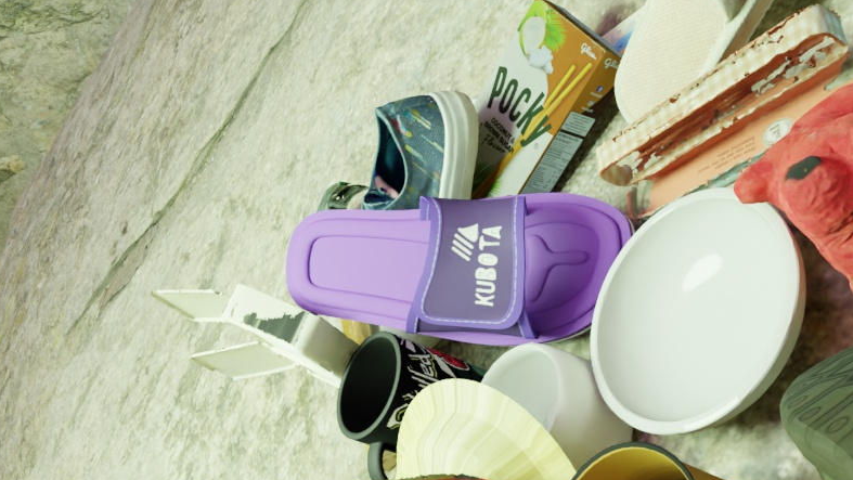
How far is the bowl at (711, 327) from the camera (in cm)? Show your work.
Edges: (698, 190), (697, 431)
Physical size parallel to the image plane ~ 14.1 cm
Size in the image = sqrt((698 - 697)**2 + (431 - 190)**2) = 241 px
Focal length ~ 990 px
Depth = focal length * physical size / size in the image = 990 * 14.1 / 241 = 57.9 cm
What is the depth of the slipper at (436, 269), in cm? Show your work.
Edges: (286, 253), (630, 238)
Physical size parallel to the image plane ~ 24.0 cm
Size in the image = sqrt((630 - 286)**2 + (253 - 238)**2) = 344 px
Depth = focal length * physical size / size in the image = 990 * 24.0 / 344 = 69.1 cm
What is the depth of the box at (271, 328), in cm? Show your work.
Edges: (153, 294), (345, 369)
Physical size parallel to the image plane ~ 16.9 cm
Size in the image = sqrt((345 - 153)**2 + (369 - 294)**2) = 206 px
Depth = focal length * physical size / size in the image = 990 * 16.9 / 206 = 81.2 cm
